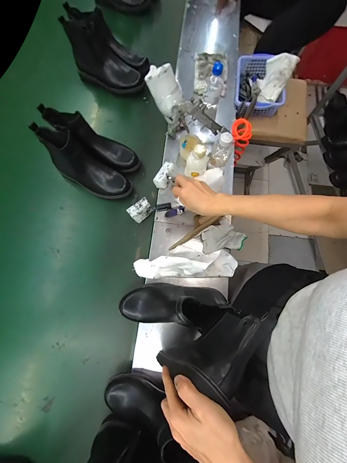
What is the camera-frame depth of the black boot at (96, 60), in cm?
73.2
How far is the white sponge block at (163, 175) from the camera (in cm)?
61.2
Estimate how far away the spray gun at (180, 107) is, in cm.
63.5
